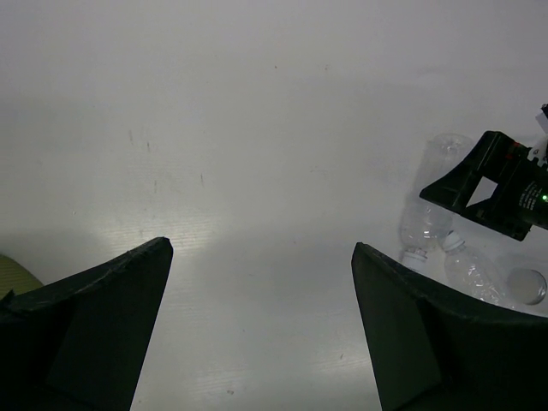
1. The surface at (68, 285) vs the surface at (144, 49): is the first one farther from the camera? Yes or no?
No
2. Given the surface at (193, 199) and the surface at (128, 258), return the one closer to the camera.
The surface at (128, 258)
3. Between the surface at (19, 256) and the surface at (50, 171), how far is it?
11.4 centimeters
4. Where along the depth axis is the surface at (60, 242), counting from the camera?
43.1 centimeters
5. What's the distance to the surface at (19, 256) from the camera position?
42.1 centimeters
